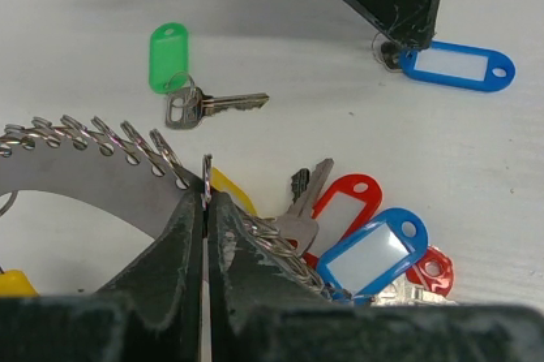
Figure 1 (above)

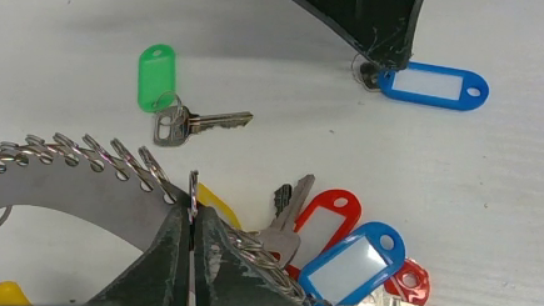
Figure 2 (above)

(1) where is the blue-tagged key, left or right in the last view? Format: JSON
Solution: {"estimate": "right"}
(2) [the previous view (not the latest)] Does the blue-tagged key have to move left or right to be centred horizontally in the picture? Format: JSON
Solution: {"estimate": "left"}
